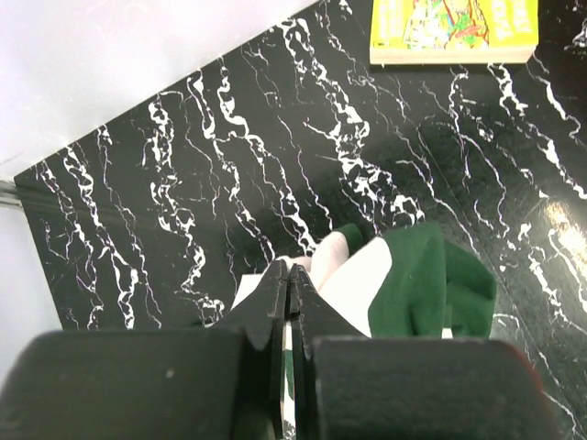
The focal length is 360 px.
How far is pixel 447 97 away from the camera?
468 mm

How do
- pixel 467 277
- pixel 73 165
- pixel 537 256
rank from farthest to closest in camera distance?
pixel 73 165, pixel 537 256, pixel 467 277

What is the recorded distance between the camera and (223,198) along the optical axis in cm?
51.1

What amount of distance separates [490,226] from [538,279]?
8.2 centimetres

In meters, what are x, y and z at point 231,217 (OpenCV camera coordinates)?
(-0.089, -0.008, 0.506)

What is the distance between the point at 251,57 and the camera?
1.724 ft

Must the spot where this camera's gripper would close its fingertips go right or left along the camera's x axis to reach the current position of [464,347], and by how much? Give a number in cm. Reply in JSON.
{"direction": "right", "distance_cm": 1.8}

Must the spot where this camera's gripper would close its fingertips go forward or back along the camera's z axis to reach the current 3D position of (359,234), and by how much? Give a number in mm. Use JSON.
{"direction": "forward", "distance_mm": 316}

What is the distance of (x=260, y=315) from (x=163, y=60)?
1.673ft

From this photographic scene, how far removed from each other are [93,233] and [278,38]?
1.327 ft

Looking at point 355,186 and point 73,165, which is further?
point 73,165

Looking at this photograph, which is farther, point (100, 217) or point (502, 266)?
point (100, 217)

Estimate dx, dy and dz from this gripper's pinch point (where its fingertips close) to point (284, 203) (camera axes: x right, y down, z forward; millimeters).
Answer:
(-12, -47, 344)

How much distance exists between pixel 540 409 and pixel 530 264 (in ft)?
1.57

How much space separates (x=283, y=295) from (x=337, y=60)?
474 millimetres

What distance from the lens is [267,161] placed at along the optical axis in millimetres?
504

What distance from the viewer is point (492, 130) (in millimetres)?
453

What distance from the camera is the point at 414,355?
1.32 inches

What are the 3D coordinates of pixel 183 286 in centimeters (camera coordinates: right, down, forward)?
(-15.8, 9.0, 50.8)

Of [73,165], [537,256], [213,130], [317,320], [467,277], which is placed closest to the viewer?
[317,320]

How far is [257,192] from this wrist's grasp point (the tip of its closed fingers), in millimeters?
363

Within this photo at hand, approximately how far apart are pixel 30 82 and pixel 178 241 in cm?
26.6

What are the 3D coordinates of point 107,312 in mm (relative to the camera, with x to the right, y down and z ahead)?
(-277, 132, 526)

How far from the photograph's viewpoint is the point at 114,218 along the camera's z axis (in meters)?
0.54

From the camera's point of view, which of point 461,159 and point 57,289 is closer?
point 461,159

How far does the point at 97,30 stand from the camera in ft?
1.34

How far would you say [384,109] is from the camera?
0.48 m
